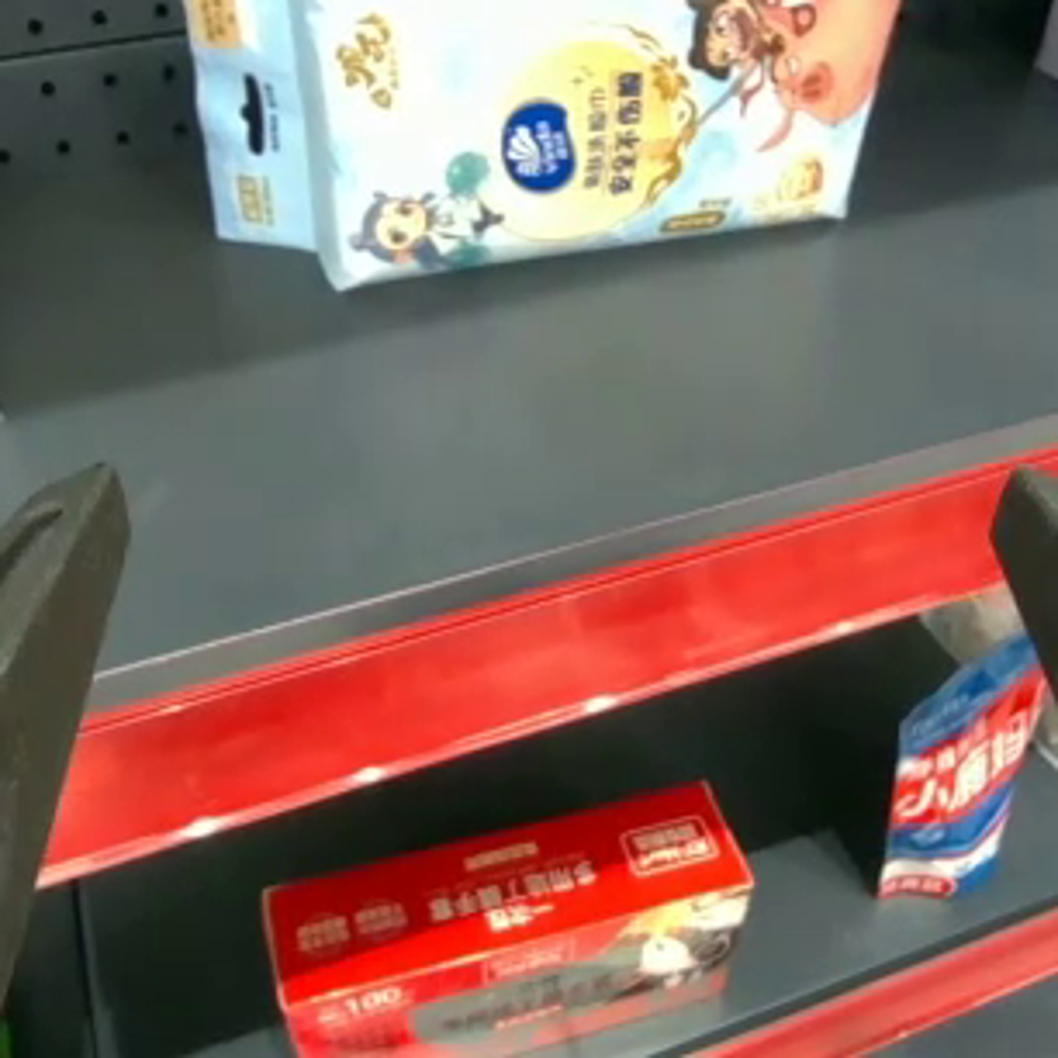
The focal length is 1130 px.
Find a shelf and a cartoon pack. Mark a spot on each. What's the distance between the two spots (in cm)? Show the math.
Shelf: at (765, 361), depth: about 37.7 cm
Cartoon pack: at (554, 84), depth: about 37.4 cm
Offset in the image plane: about 11.6 cm
Depth offset = 37.7 - 37.4 = 0.3 cm
Distance = sqrt(offset in the image plane^2 + depth offset^2) = sqrt(11.6^2 + 0.3^2) = 11.6 cm
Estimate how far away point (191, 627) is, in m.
0.291
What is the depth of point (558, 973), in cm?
56.7
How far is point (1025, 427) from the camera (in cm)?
34.3
